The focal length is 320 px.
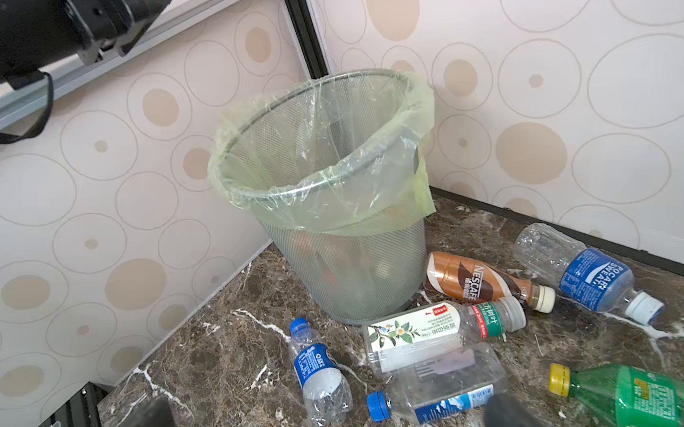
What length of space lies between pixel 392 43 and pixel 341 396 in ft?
1.764

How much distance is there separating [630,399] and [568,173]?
30.6 cm

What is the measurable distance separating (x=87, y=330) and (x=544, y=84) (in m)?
0.837

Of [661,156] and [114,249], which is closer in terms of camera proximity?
[661,156]

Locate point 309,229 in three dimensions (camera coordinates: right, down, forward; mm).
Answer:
(-35, 17, 340)

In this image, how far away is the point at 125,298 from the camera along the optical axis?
598mm

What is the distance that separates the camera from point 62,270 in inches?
20.37

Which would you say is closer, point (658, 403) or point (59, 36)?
point (59, 36)

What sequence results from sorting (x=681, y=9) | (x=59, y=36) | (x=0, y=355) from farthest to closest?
1. (x=0, y=355)
2. (x=681, y=9)
3. (x=59, y=36)

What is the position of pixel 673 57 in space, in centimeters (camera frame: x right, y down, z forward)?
(34.6, -15.2, 35.9)

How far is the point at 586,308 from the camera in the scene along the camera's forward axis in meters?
0.414

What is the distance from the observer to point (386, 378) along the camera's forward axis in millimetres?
441

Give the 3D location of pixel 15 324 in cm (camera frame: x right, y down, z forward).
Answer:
(-52.9, 16.8, 49.1)

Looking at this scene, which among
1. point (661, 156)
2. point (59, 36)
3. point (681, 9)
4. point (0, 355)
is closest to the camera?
point (59, 36)

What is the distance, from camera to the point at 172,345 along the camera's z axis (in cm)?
59.4

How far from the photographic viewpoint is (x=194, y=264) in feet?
2.220

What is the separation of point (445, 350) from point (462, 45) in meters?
0.412

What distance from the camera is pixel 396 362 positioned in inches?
16.02

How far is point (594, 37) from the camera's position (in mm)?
393

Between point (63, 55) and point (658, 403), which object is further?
point (658, 403)

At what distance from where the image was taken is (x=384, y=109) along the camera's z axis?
467 mm

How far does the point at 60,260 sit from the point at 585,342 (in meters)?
0.780

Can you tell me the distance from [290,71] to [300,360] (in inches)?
22.03
